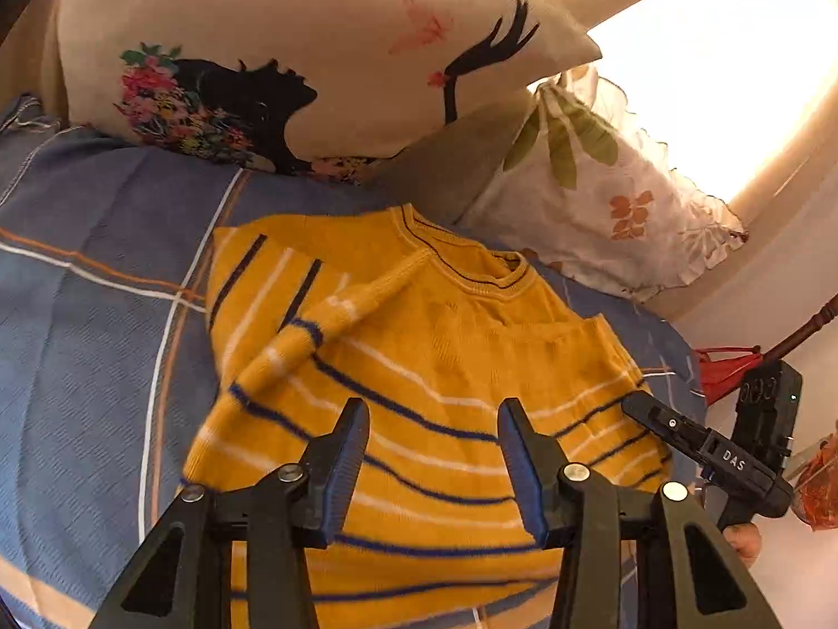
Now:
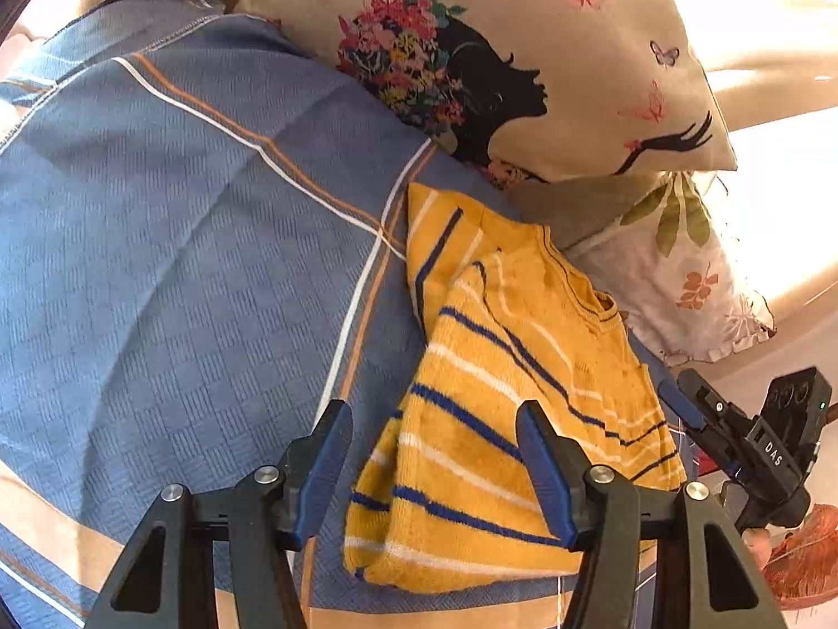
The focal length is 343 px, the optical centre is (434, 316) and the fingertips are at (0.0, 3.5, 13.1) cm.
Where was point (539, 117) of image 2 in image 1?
[313, 103]
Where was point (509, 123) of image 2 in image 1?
[288, 123]
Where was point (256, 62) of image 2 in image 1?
[68, 178]
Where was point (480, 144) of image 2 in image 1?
[284, 153]
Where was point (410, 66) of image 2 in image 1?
[179, 117]
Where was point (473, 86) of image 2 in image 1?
[233, 107]
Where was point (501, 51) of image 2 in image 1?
[230, 63]
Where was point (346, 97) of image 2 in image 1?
[149, 168]
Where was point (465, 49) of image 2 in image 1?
[203, 80]
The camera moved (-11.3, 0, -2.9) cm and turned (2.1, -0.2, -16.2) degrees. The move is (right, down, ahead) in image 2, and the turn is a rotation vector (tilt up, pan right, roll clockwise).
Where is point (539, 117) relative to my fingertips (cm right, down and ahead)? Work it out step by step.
Match in image 1: (313, 103)
Lens distortion: too large to triangulate
Estimated depth ≈ 21.2 cm
Right of the camera ≈ 7.7 cm
Down from the camera ≈ -14.5 cm
Offset = (right, down, depth) - fingertips = (7.7, -14.5, 21.2) - (0.0, 3.5, 13.1) = (7.7, -18.0, 8.1) cm
Between the fingers? no
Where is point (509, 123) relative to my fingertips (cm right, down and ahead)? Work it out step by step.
Match in image 1: (288, 123)
Lens distortion: too large to triangulate
Estimated depth ≈ 22.4 cm
Right of the camera ≈ 5.6 cm
Down from the camera ≈ -14.5 cm
Offset = (right, down, depth) - fingertips = (5.6, -14.5, 22.4) - (0.0, 3.5, 13.1) = (5.6, -18.0, 9.3) cm
Between the fingers? no
